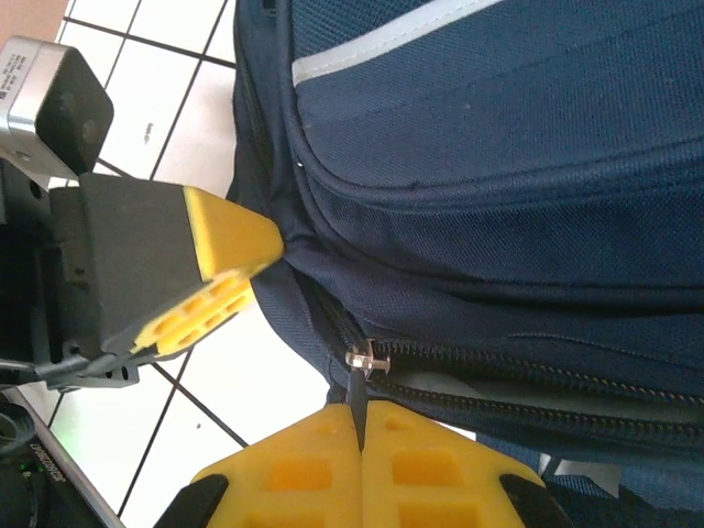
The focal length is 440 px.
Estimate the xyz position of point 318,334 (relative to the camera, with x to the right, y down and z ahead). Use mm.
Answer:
(-11, 23, 150)

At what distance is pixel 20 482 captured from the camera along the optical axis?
0.30 m

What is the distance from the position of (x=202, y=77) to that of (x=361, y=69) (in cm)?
19.9

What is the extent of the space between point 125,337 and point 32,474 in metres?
0.26

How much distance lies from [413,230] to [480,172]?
0.03 meters

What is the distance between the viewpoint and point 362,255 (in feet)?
0.51

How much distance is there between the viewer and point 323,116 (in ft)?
0.51

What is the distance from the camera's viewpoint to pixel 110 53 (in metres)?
0.36

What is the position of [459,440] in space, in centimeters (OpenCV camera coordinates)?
(1.8, 2.9, 7.3)

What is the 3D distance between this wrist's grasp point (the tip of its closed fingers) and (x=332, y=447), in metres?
0.02

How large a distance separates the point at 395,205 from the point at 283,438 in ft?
0.28

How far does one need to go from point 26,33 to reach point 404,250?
47.5 centimetres

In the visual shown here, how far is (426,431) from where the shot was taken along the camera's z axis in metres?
0.08

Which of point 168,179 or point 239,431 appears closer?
point 239,431

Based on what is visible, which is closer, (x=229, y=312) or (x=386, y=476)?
(x=386, y=476)

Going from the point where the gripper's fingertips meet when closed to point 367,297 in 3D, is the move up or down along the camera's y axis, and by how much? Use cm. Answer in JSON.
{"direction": "up", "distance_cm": 2.5}

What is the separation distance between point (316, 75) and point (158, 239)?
7.9cm

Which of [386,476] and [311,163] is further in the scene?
[311,163]

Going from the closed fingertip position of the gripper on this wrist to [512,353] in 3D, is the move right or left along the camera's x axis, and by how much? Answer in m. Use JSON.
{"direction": "right", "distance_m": 0.044}

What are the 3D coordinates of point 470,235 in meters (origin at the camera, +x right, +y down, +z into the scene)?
(0.036, -0.010, 0.132)

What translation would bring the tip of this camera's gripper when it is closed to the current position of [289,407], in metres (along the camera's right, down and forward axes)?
(-0.035, 0.040, 0.138)

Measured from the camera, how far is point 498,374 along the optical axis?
0.12 meters

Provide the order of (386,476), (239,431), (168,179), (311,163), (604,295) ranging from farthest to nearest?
1. (168,179)
2. (239,431)
3. (311,163)
4. (604,295)
5. (386,476)

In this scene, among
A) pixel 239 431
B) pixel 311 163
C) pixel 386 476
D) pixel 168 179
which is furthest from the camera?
pixel 168 179

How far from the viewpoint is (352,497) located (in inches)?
2.29

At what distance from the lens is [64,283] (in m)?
0.14

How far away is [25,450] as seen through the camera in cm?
32.0
